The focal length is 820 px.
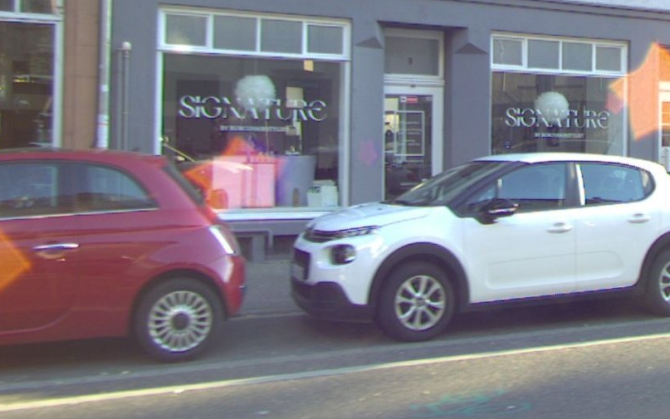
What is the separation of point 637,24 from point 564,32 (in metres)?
1.30

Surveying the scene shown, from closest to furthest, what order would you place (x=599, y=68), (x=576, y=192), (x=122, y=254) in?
1. (x=122, y=254)
2. (x=576, y=192)
3. (x=599, y=68)

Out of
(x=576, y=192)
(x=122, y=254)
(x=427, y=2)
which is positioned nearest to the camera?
(x=122, y=254)

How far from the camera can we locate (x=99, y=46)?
988 centimetres

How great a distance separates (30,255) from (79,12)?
15.3 ft

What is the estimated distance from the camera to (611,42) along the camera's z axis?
11.9 metres

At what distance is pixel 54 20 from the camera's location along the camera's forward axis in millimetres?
10003

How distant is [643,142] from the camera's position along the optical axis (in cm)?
1209

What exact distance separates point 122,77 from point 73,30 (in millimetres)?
716

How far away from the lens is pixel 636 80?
12.0 meters

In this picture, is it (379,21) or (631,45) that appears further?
(631,45)

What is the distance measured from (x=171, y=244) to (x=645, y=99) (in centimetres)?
848

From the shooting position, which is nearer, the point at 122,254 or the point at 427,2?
the point at 122,254

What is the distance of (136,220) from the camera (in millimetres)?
6261

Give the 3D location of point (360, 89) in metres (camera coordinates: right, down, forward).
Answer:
(0.35, -1.54, 10.89)

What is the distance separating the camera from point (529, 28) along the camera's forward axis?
11485 mm

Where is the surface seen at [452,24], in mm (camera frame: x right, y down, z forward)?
(1631, -2479, 11205)

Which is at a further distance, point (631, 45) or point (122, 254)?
point (631, 45)

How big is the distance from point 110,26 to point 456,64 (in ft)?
14.6

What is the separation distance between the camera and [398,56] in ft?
38.0

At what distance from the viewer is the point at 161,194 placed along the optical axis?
6406 millimetres

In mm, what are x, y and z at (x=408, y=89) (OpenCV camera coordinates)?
(1041, -1644, 11616)

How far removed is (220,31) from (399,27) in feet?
8.47
